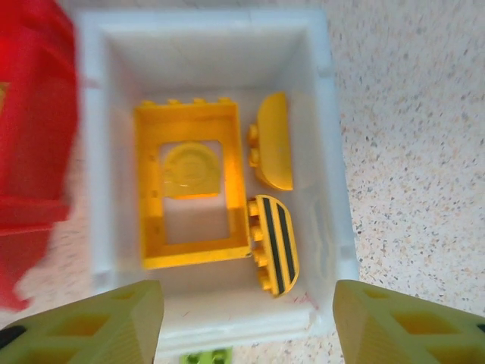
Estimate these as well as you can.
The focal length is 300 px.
When the yellow lego at (268, 136) is moved to the white bin at (157, 56), does it go right or left in the photo?
left
Tell me whether the yellow lego at (268, 136) needs to go down or up in the image to reach the white bin at (157, 56).
up
